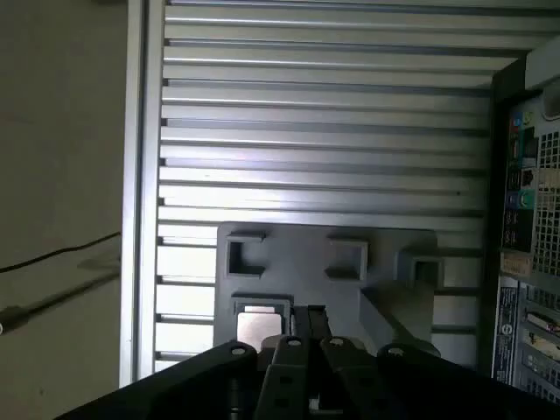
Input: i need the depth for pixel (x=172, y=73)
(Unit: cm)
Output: 34.4 centimeters.
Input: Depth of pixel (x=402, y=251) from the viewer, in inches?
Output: 13.4 inches.
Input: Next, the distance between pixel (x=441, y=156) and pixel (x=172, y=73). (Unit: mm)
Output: 280 millimeters.
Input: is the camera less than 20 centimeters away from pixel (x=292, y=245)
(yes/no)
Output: No.
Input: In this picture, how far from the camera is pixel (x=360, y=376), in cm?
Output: 8.8 centimeters.
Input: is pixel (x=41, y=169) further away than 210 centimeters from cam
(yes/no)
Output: No.
